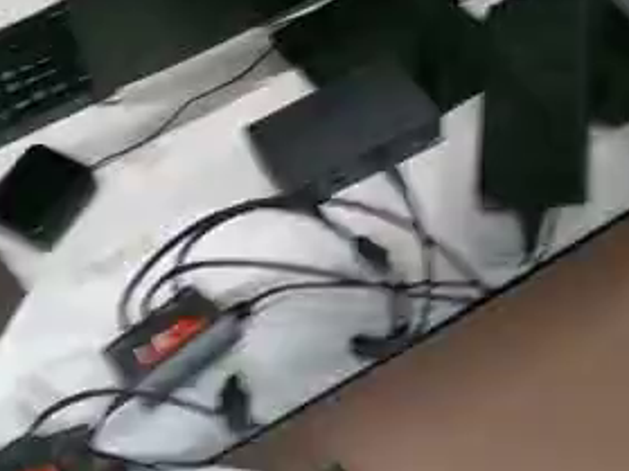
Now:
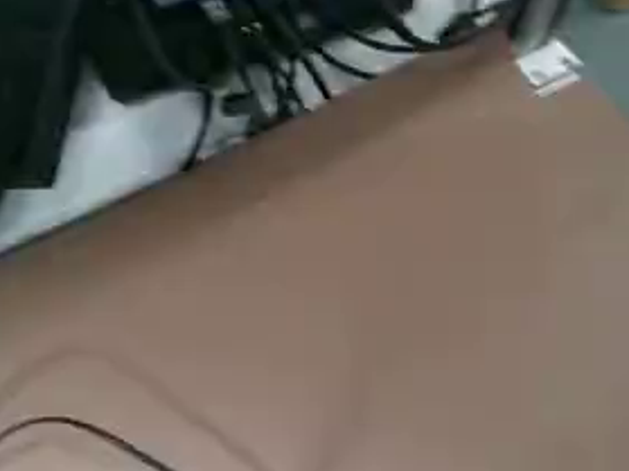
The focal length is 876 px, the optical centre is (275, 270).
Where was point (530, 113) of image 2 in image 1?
out of view
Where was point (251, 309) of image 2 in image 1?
out of view
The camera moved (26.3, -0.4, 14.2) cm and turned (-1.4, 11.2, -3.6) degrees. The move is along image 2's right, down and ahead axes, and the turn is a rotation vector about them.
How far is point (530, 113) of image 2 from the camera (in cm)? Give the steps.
Same point in image 1: out of view, so can't triangulate
Depth by eye: about 66.7 cm
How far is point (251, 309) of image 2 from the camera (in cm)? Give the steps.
Same point in image 1: out of view, so can't triangulate
Depth by eye: about 56.8 cm
